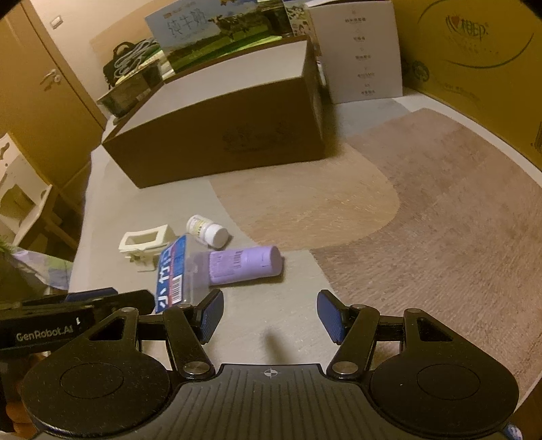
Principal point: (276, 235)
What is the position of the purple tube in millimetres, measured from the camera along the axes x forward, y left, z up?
(233, 31, -29)
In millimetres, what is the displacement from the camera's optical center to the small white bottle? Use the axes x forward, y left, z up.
(269, 67, 1)
